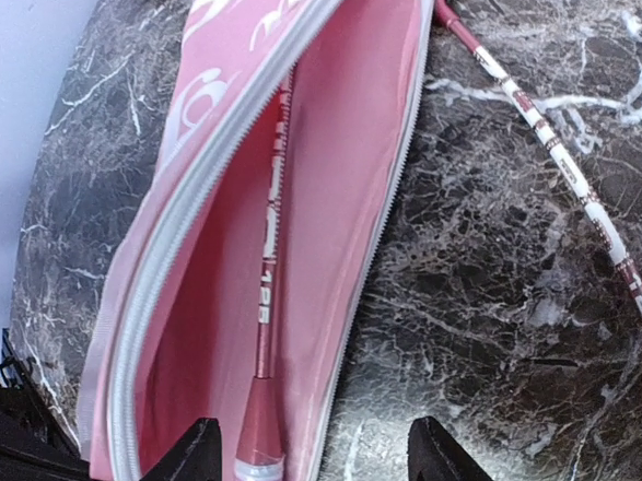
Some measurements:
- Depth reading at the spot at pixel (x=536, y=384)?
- Roughly 11.7 cm
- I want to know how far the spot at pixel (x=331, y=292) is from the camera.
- Roughly 16.1 cm
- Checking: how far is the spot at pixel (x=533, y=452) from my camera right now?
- Roughly 11.1 cm
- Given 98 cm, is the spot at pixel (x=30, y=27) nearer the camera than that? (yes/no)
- Yes
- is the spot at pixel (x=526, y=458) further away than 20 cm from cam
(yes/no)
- No
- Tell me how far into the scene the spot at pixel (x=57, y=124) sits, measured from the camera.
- Roughly 45.1 cm
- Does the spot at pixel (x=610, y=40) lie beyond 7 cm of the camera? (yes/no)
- Yes
